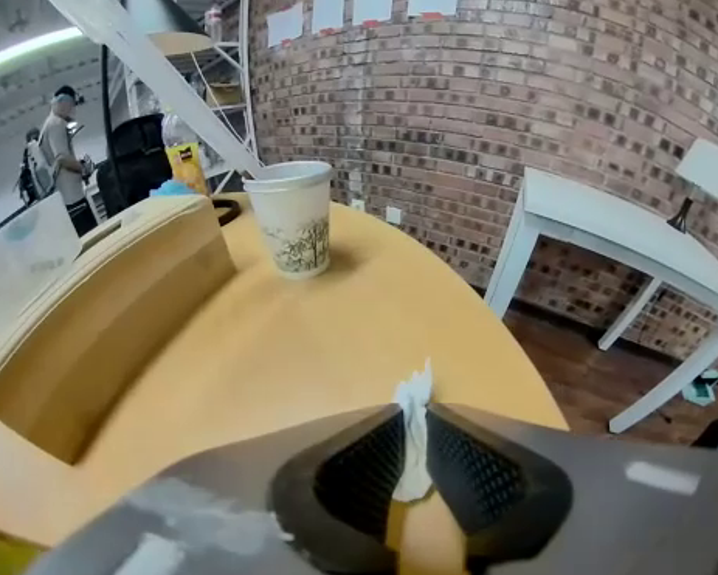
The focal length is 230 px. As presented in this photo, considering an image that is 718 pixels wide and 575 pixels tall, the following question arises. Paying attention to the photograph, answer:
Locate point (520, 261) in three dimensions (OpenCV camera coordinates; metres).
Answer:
(0.399, -0.068, 0.495)

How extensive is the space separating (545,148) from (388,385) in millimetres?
1102

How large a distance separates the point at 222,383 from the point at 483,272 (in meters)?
1.279

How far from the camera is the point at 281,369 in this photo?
0.507ft

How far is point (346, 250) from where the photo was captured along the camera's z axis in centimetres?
26.9

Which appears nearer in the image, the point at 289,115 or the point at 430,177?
the point at 430,177

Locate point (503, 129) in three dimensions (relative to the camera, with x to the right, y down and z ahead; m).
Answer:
(0.570, -0.673, 0.744)

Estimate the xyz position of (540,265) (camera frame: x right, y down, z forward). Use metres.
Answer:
(0.881, -0.110, 0.931)

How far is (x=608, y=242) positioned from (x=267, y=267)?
638 millimetres

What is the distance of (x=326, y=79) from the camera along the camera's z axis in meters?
1.055

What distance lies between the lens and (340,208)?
1.221ft

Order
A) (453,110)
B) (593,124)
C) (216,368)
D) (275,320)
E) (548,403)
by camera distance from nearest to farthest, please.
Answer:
(548,403) → (216,368) → (275,320) → (593,124) → (453,110)

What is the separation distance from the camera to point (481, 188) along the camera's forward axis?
0.937 m

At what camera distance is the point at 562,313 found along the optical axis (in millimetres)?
971

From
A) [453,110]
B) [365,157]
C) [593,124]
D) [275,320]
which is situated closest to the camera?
[275,320]

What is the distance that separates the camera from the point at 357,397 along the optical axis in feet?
0.448

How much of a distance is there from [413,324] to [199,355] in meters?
0.167

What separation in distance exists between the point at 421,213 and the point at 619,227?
0.945 m

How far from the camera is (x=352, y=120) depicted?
1.115 meters

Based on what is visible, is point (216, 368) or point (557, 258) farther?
point (557, 258)

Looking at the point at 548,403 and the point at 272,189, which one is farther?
the point at 272,189

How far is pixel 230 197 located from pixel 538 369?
4.298ft

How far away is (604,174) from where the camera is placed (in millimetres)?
570
